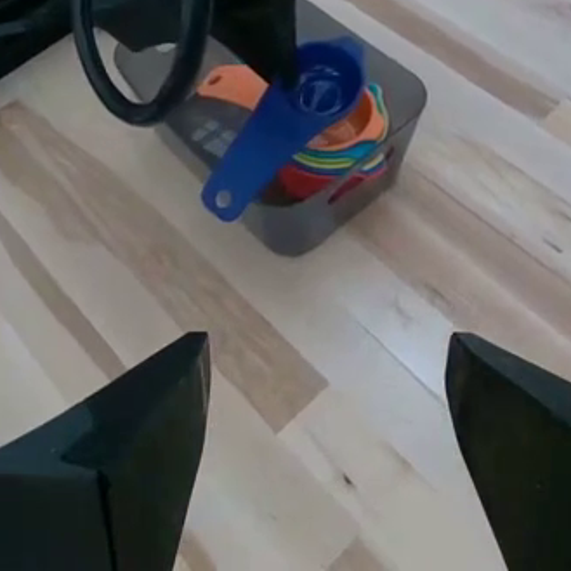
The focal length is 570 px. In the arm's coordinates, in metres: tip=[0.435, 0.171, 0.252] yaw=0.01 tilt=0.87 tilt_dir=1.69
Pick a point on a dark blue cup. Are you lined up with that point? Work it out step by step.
Dark blue cup: pixel (323, 75)
Going straight down, the gripper lands at: (352, 496)
Gap right in the picture ≈ -0.003 m
Gap up in the picture ≈ 0.227 m
Picture right, in the arm's axes = (cos(yaw), sin(yaw)) = (cos(0.01), sin(0.01)) = (1.000, 0.010)
Picture up, in the arm's axes = (-sin(yaw), cos(yaw)) = (-0.010, 1.000)
Move = gap right × picture right + gap up × picture up = -0.003 × (1.000, 0.010) + 0.227 × (-0.010, 1.000) = (-0.005, 0.227) m
Goal = tip + move = (0.435, 0.171) + (-0.005, 0.227) = (0.430, 0.398) m
Length of the move = √((-0.005)² + 0.227²) = 0.227 m
Lined up (within 0.02 m)? 0.227 ≥ 0.02, so no
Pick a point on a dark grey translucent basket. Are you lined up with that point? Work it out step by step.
Dark grey translucent basket: pixel (315, 209)
Going straight down, the gripper lands at: (352, 496)
Gap right in the picture ≈ -0.013 m
Gap up in the picture ≈ 0.168 m
Picture right, in the arm's axes = (cos(yaw), sin(yaw)) = (cos(0.01), sin(0.01)) = (1.000, 0.010)
Picture up, in the arm's axes = (-sin(yaw), cos(yaw)) = (-0.010, 1.000)
Move = gap right × picture right + gap up × picture up = -0.013 × (1.000, 0.010) + 0.168 × (-0.010, 1.000) = (-0.015, 0.168) m
Goal = tip + move = (0.435, 0.171) + (-0.015, 0.168) = (0.420, 0.339) m
Length of the move = √((-0.015)² + 0.168²) = 0.169 m
Lined up (within 0.02 m)? 0.169 ≥ 0.02, so no
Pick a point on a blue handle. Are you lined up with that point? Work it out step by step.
Blue handle: pixel (236, 172)
Going straight down, the gripper lands at: (352, 496)
Gap right in the picture ≈ -0.058 m
Gap up in the picture ≈ 0.175 m
Picture right, in the arm's axes = (cos(yaw), sin(yaw)) = (cos(0.01), sin(0.01)) = (1.000, 0.010)
Picture up, in the arm's axes = (-sin(yaw), cos(yaw)) = (-0.010, 1.000)
Move = gap right × picture right + gap up × picture up = -0.058 × (1.000, 0.010) + 0.175 × (-0.010, 1.000) = (-0.060, 0.174) m
Goal = tip + move = (0.435, 0.171) + (-0.060, 0.174) = (0.375, 0.345) m
Length of the move = √((-0.060)² + 0.174²) = 0.184 m
Lined up (within 0.02 m)? 0.184 ≥ 0.02, so no
